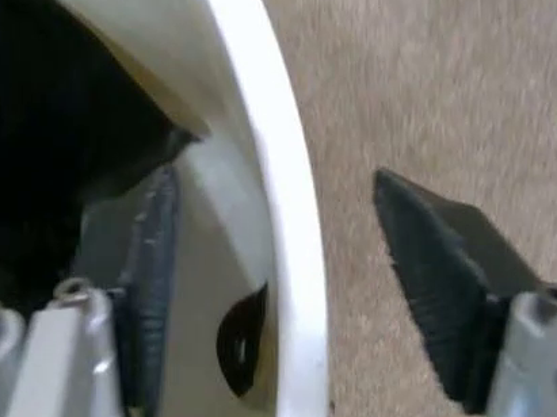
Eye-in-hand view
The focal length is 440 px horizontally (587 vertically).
**Please report the distance between the lens and pixel [335, 270]. I need it in cm. Reply in plain English.**
The distance from the camera to pixel [335, 270] comes out to 36.1 cm.

**Estimate depth: pixel [416, 60]. I need it in cm. Reply in plain English.**
Looking through the camera, pixel [416, 60] is about 37.1 cm away.

**How far from the camera would you say pixel [546, 244] is? I need it in cm. Reply in plain English.**
The distance from the camera to pixel [546, 244] comes out to 35.0 cm.

